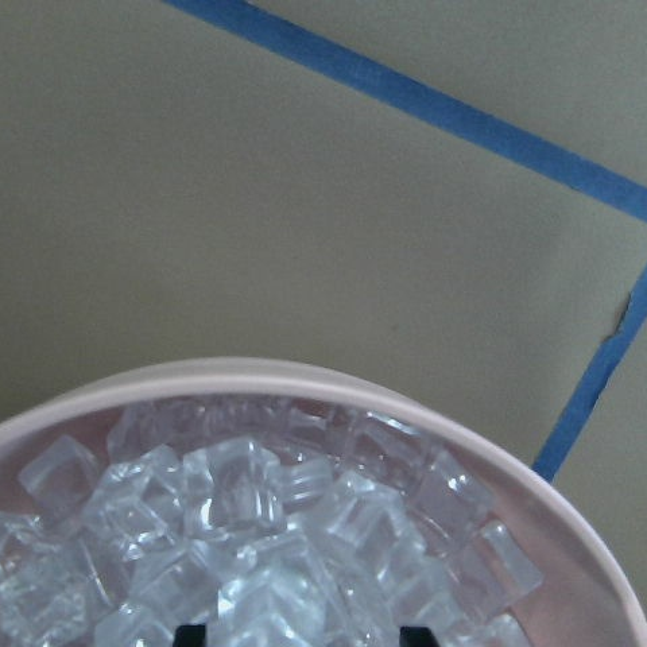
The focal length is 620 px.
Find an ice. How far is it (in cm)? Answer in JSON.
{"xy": [61, 477], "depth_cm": 18.6}
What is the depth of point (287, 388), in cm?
11.9
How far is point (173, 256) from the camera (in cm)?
21.1
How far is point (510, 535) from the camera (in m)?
0.170
